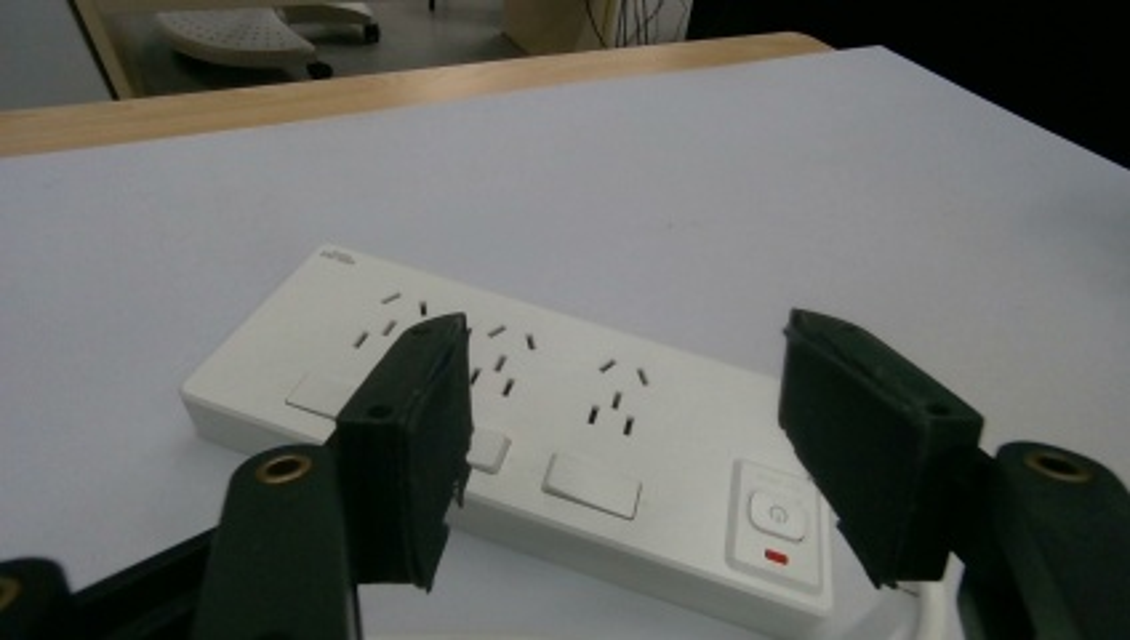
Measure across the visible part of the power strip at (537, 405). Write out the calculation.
True size ≈ 8.6 cm
Edge pixels: (493, 539), (566, 319)
Size in the image = √((566 - 493)² + (539 - 319)²) = 232 px
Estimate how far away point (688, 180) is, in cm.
36.6
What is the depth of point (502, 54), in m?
2.07
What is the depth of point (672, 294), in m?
0.29
